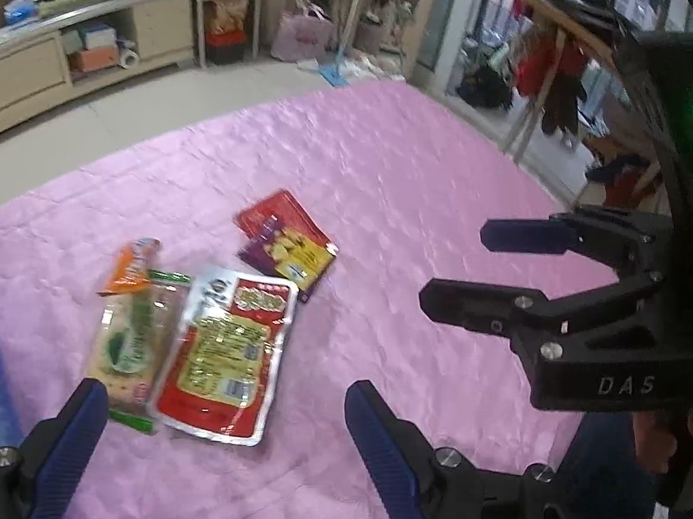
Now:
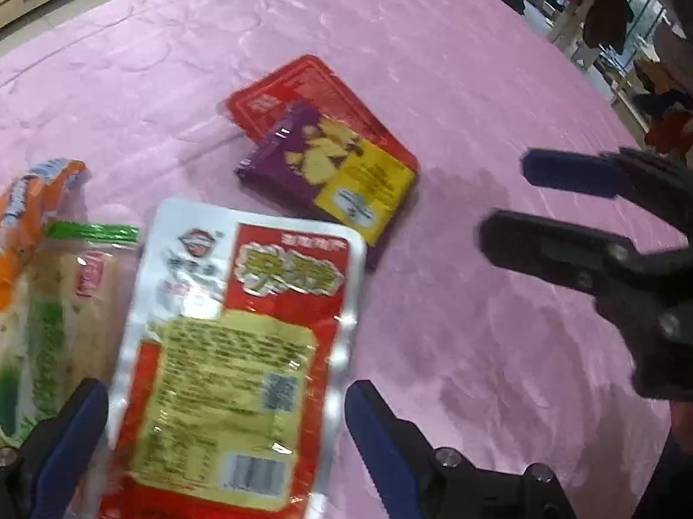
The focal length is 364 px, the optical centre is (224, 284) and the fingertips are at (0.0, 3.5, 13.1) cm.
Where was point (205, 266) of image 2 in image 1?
[221, 296]
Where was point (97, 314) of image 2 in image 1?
[167, 312]
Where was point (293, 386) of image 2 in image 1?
[258, 349]
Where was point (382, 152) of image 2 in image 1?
[315, 244]
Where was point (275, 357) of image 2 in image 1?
[251, 336]
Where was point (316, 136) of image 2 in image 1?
[280, 236]
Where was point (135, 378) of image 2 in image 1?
[184, 341]
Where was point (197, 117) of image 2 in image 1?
[221, 223]
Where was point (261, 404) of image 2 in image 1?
[243, 355]
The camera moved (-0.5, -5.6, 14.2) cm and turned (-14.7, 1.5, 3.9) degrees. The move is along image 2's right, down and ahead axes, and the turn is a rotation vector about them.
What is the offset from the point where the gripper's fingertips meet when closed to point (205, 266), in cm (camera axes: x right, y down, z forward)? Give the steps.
Same point in image 1: (221, 296)
Lens distortion: small
With the camera's turn undone = (221, 296) rotated by (14.7, -1.5, -3.9) degrees = (209, 202)
Shift in y = 202 - 266 = -64 px
Pixels from centre = 202 - 284 = -82 px
Depth = (focal length · move down - pixels from centre · move ahead) / shift = (364 · (-5.6) - (-82) · 14.2) / (-64) = (-2038.4 - (-1164.4)) / (-64) = -874 / (-64) = 13.7 cm
Right of the camera = (x - centre x) · depth / focal length = (205 - 224) · 13.7 / 364 = -0.7 cm
Down from the camera = (y - centre y) · depth / focal length = (266 - 284) · 13.7 / 364 = -0.7 cm
Offset = (right, down, depth) - fingertips = (-0.7, -0.7, 13.7) - (0.0, 3.5, 13.1) = (-0.7, -4.2, 0.6) cm
Between the fingers? no
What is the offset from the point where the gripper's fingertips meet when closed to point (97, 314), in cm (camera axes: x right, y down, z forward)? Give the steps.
Same point in image 1: (167, 312)
Lens distortion: small
With the camera's turn undone = (167, 312) rotated by (14.7, -1.5, -3.9) degrees = (155, 222)
Shift in y = 222 - 314 = -92 px
Pixels from centre = 222 - 284 = -62 px
Depth = (focal length · move down - pixels from centre · move ahead) / shift = (364 · (-5.6) - (-62) · 14.2) / (-92) = (-2038.4 - (-880.4)) / (-92) = -1158 / (-92) = 12.6 cm
Right of the camera ≈ -4.6 cm
Down from the camera ≈ 1.1 cm
Offset = (right, down, depth) - fingertips = (-4.6, 1.1, 12.6) - (0.0, 3.5, 13.1) = (-4.6, -2.4, -0.5) cm
Between the fingers? no
